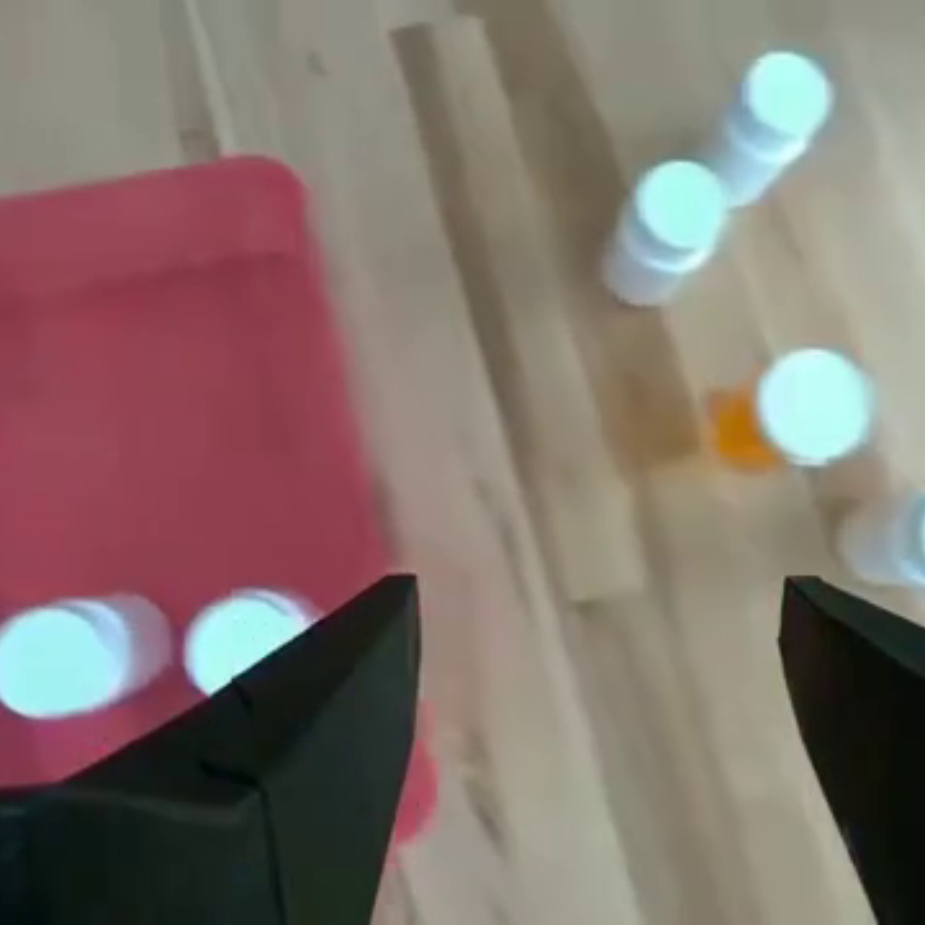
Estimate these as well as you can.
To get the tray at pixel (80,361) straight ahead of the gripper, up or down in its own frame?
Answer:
down
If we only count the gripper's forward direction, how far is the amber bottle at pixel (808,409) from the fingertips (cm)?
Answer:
21.4 cm
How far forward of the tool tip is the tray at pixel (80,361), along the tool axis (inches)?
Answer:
9.8 in
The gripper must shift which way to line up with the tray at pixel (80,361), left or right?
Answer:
left
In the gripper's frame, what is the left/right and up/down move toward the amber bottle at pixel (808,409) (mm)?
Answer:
right 95 mm, down 39 mm
